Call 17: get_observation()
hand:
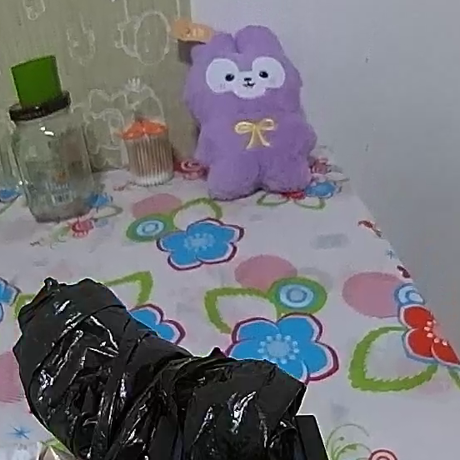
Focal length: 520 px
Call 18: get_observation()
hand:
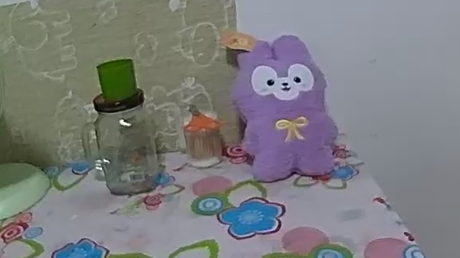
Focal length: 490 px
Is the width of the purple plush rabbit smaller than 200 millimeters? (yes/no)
yes
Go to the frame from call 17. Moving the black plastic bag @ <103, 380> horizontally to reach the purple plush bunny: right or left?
right
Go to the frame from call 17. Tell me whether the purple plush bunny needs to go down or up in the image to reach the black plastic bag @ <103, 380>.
down
